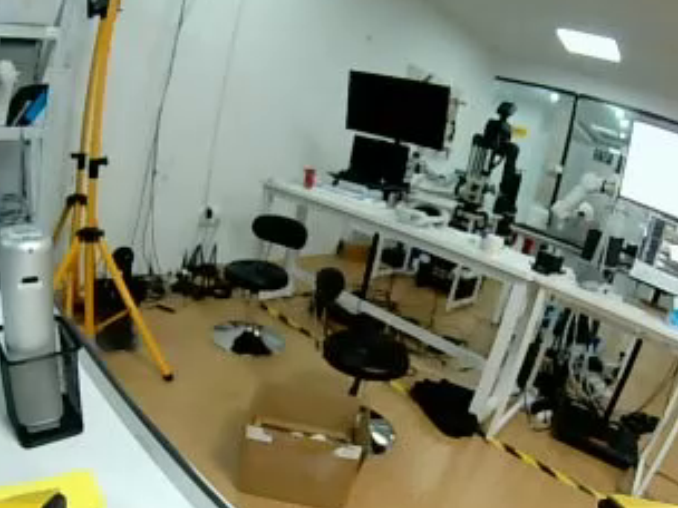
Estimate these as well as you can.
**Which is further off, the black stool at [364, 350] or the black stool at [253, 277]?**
The black stool at [253, 277]

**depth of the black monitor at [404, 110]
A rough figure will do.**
233 cm

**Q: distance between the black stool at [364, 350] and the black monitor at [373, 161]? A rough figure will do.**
130 cm

